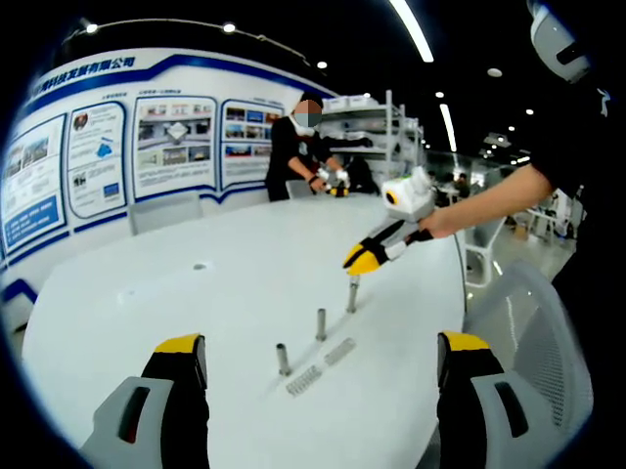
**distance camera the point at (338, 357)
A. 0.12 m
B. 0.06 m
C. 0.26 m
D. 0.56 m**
C

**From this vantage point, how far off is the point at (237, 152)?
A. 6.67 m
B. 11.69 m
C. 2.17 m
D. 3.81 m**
C

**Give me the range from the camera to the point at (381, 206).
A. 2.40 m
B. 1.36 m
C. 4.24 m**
B

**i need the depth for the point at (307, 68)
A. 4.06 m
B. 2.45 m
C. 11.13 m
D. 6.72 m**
B

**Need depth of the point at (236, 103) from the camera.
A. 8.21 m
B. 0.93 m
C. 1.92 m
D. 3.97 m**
C

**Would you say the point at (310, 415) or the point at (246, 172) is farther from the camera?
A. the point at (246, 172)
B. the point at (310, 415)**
A

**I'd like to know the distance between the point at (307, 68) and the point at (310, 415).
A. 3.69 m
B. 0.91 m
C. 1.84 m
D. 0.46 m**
A

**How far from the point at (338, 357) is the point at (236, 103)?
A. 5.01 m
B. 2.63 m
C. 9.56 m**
B

